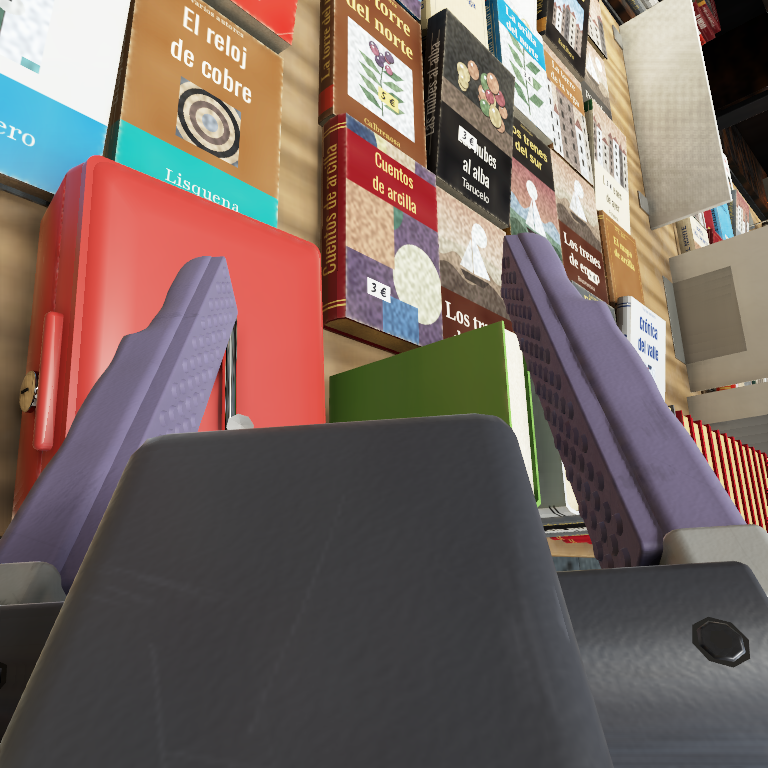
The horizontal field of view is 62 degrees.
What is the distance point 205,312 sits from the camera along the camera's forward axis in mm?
142

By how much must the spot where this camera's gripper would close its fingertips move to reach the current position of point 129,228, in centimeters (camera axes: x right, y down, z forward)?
(-13.1, -5.4, 17.3)

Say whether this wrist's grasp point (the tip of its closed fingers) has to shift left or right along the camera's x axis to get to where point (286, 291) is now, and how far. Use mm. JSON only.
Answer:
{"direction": "left", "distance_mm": 58}

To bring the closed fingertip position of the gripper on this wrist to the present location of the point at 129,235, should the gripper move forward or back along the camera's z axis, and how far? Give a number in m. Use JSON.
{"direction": "forward", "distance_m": 0.172}

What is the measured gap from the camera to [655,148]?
134.8cm

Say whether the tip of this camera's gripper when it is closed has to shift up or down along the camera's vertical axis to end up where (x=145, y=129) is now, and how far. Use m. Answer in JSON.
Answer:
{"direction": "up", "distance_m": 0.145}

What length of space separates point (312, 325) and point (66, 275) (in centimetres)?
15.1

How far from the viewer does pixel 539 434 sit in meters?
0.467

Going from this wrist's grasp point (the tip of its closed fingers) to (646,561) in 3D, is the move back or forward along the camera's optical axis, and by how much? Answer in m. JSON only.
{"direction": "back", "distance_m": 0.086}

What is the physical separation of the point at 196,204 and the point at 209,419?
0.422 feet

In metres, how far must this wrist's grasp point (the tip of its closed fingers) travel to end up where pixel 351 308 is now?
0.367

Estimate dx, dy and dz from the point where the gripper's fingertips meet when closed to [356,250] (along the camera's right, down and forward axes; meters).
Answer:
(-0.019, -0.087, 0.386)

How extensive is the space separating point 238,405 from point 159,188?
0.130 m

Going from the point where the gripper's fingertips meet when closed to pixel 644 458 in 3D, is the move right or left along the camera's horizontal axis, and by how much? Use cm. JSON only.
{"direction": "right", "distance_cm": 4.1}

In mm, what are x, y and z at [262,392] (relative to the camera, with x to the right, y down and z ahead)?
(-73, 5, 381)

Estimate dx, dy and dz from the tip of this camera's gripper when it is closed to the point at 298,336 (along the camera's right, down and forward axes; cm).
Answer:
(-5.1, -0.2, 24.6)

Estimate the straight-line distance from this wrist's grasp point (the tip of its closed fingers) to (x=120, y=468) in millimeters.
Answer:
88

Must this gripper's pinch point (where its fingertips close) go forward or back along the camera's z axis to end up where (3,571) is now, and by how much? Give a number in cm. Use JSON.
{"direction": "back", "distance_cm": 8.8}

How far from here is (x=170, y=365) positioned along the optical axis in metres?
0.121

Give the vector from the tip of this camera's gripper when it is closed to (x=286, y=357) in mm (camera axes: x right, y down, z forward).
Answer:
(-57, 12, 235)
